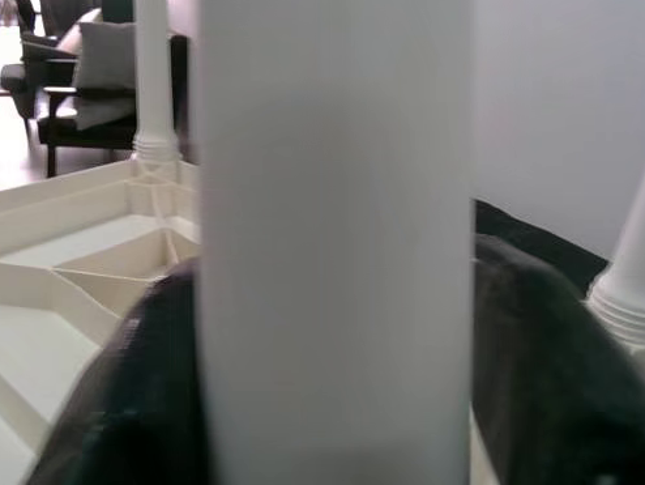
the point at (69, 412) depth estimate: 5.6 centimeters
estimated depth of the leg @ (330, 211): 5.6 centimeters
the point at (234, 343) z distance from camera: 6.0 centimeters
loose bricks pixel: can't see any loose bricks
